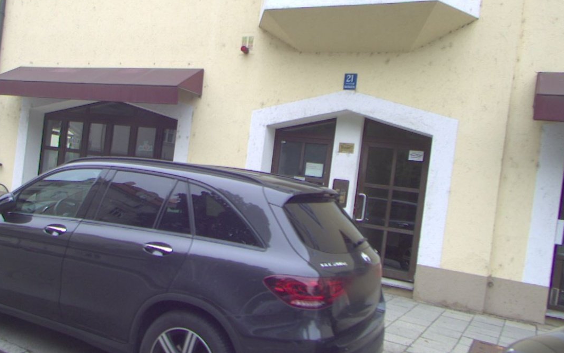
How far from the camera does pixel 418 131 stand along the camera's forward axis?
8.46 meters

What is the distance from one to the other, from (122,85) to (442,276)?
6.09 meters

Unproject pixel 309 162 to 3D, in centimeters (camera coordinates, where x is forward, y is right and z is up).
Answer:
(911, 44, 23)

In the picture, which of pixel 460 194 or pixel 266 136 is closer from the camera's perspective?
pixel 460 194

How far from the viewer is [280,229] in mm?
3259

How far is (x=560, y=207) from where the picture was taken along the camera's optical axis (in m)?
7.55

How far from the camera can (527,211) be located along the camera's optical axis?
768cm

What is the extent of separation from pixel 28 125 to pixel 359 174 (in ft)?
24.2

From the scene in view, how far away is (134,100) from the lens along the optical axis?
9.12 metres

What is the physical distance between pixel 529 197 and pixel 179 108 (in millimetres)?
5811

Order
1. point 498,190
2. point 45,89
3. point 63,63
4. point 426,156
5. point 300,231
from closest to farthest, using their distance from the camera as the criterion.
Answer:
1. point 300,231
2. point 498,190
3. point 426,156
4. point 45,89
5. point 63,63

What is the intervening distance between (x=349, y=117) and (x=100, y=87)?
4.51m

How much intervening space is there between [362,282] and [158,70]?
7.19 m

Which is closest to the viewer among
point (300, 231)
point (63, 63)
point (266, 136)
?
point (300, 231)

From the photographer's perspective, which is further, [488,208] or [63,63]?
[63,63]

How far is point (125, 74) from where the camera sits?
970cm

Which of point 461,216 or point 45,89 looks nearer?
point 461,216

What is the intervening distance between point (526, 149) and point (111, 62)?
7.48m

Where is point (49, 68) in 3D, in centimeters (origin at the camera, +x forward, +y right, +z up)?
(1087, -508, 228)

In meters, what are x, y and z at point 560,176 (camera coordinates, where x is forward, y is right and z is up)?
(7.58, 3.63, -0.01)

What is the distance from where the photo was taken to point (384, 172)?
11.1m

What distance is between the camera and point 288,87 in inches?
351

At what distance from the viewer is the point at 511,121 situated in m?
7.80
